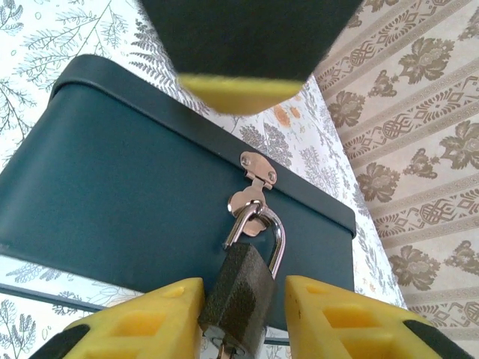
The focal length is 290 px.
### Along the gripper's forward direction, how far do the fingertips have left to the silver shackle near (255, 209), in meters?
0.035 meters

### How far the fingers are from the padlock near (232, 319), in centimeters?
1.6 centimeters

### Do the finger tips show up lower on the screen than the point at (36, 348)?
no

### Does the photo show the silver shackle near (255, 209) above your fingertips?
yes

